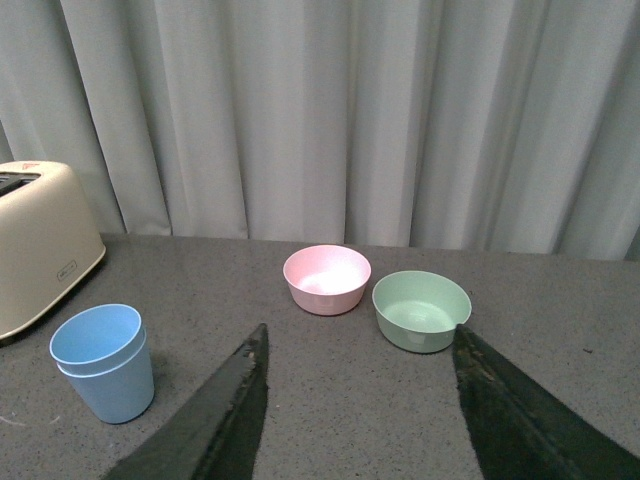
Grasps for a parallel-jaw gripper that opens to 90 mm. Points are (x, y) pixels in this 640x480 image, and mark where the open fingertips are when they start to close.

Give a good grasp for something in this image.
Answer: [[52, 377], [153, 335]]

